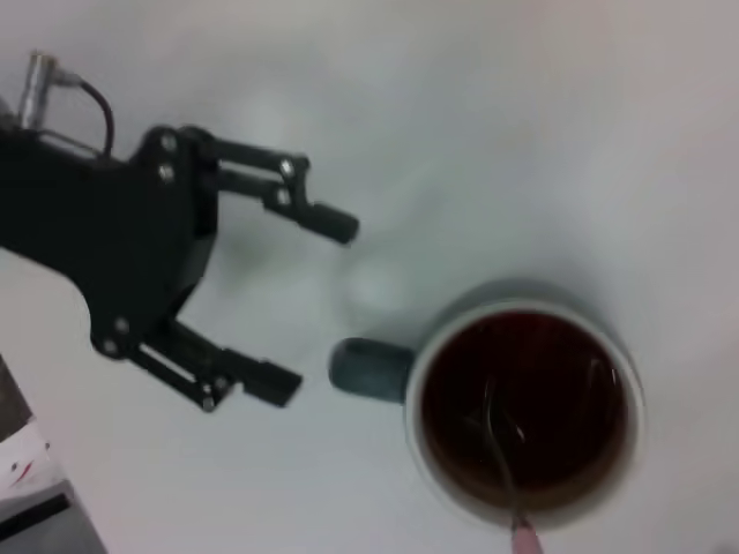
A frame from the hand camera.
* **the spot at pixel (425, 323) z distance from camera:** 33 cm
* **camera-to-spot at pixel (141, 300) distance:** 26 cm
* **sensor-to-spot at pixel (467, 211) distance:** 32 cm
* **closest between the spot at pixel (295, 362) and the spot at pixel (136, 271):** the spot at pixel (136, 271)
* **the spot at pixel (617, 281) z distance from camera:** 31 cm
* **lens-to-spot at pixel (640, 261) distance:** 31 cm
* **measured distance the spot at pixel (467, 211) to the spot at pixel (425, 323):** 6 cm
